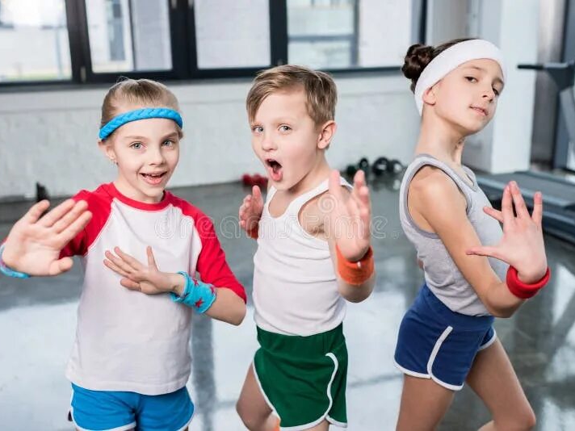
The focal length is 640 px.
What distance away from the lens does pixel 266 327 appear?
1511 millimetres

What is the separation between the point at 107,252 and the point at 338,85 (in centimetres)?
510

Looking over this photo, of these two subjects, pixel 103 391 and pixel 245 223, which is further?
pixel 245 223

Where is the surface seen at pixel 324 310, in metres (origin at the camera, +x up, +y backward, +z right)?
(-0.22, -1.48, 0.09)

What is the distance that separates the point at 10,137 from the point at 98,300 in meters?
4.48

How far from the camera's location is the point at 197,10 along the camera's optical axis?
5640mm

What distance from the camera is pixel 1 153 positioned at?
5355mm

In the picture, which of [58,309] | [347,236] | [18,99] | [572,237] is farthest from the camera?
[18,99]

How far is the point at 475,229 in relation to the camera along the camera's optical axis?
1.50 meters

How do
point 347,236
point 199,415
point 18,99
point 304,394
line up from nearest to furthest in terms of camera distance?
point 347,236
point 304,394
point 199,415
point 18,99

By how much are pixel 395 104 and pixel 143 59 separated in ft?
8.18

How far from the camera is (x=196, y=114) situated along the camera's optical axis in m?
5.76

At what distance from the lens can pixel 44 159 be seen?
215 inches

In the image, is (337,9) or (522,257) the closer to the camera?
(522,257)

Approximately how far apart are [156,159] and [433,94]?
706 mm

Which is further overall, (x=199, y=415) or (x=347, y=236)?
(x=199, y=415)

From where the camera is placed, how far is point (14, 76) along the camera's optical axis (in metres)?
5.41

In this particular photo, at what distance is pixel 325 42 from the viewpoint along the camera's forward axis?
6230mm

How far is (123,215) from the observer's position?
54.5 inches

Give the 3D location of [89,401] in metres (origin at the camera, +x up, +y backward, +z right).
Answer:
(-0.41, -1.39, -0.44)

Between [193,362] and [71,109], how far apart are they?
3510 millimetres

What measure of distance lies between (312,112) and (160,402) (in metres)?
0.74

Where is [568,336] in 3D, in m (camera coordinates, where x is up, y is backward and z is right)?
(-0.53, -2.83, 1.24)
